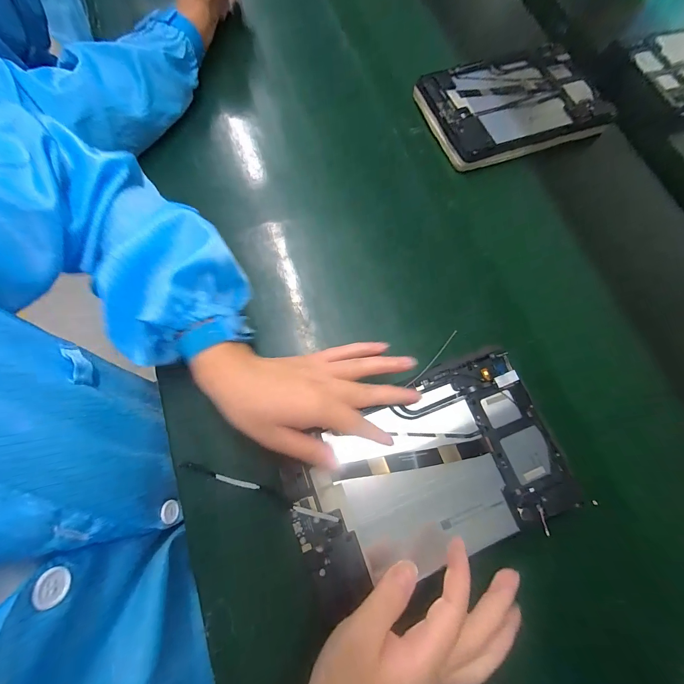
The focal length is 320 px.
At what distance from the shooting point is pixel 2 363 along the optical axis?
0.653 feet

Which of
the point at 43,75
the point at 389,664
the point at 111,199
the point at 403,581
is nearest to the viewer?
the point at 389,664

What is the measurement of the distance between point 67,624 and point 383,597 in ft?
0.633

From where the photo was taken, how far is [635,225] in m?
0.520

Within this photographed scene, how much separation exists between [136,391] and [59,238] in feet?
0.473

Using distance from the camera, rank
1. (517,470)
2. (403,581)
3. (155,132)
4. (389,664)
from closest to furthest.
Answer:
(389,664), (403,581), (517,470), (155,132)

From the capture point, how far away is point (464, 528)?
266 millimetres

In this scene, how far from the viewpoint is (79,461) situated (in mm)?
218

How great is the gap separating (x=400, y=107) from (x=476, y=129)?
4.23 inches

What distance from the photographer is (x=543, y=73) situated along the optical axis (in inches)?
17.89

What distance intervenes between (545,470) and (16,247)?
443 mm

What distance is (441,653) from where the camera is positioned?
194 millimetres

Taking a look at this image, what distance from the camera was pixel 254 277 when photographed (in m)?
0.353

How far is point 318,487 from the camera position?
0.270m

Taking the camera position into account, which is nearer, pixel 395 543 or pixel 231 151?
pixel 395 543

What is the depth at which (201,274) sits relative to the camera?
25.0 centimetres

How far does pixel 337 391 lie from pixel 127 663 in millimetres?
233

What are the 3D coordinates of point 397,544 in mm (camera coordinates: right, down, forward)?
(47, 168, 264)

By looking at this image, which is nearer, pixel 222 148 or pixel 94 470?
pixel 94 470

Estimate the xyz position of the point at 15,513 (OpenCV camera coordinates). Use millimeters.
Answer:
(-175, 91, 169)

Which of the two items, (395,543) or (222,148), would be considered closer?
(395,543)

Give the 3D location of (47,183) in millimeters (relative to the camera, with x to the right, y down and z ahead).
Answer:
(-207, -112, 223)

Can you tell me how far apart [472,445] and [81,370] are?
1.086 ft
